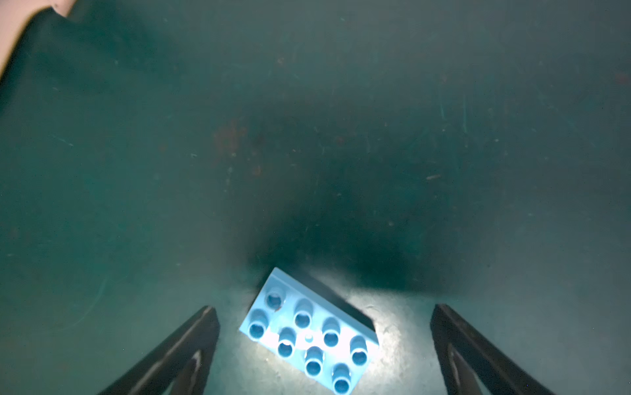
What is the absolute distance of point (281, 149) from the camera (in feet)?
0.372

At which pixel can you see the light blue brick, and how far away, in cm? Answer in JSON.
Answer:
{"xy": [309, 336], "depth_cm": 10.5}

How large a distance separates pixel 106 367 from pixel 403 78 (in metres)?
0.215

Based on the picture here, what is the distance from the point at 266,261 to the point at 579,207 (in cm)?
16.0

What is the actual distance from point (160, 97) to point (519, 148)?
0.183 metres

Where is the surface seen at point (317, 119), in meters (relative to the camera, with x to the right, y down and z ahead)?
(0.000, -0.035, 0.112)

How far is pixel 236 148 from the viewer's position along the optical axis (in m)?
0.114

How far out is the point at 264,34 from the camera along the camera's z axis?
0.111 meters

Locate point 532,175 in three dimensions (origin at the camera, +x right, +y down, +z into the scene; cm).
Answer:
(10.7, -0.9, 11.0)

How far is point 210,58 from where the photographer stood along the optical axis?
11.2 cm

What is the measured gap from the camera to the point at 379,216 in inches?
4.47

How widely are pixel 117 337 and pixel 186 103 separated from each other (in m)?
0.125

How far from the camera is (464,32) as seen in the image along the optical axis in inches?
4.23

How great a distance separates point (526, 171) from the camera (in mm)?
110

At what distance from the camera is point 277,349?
103 millimetres
